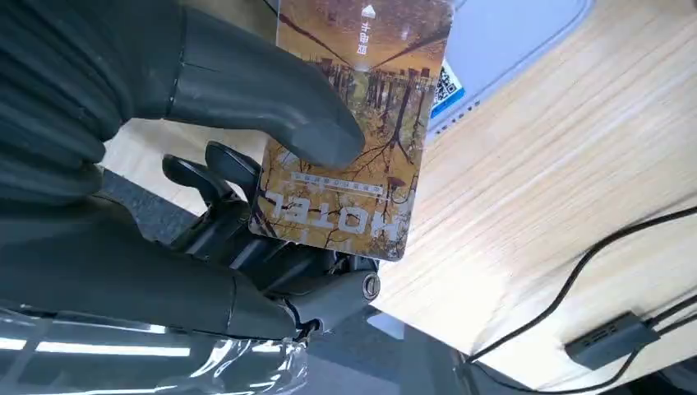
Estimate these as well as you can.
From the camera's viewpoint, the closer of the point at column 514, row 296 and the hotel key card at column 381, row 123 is the hotel key card at column 381, row 123.
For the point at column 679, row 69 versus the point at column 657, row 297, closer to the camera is the point at column 679, row 69.
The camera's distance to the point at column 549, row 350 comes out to 354 mm.
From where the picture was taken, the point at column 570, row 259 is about 268 mm away.
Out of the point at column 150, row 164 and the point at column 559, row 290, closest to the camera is the point at column 150, row 164.
